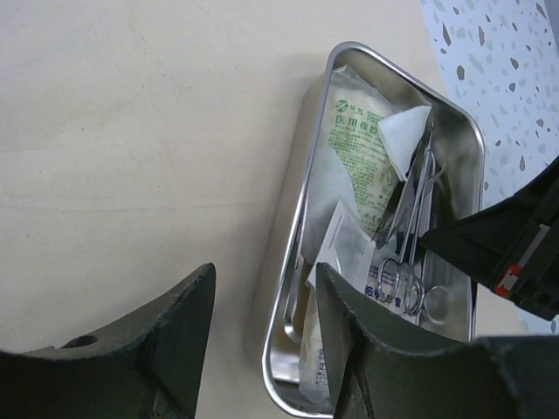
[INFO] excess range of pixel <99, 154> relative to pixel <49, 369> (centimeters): 14.8
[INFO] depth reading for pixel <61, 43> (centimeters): 18.7
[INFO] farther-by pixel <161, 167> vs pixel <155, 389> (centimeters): 13.2
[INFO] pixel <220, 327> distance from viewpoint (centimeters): 21.0
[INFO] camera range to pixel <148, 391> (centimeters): 6.9
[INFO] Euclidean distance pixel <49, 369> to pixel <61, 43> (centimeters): 20.8
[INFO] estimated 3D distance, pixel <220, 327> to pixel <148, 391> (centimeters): 14.6
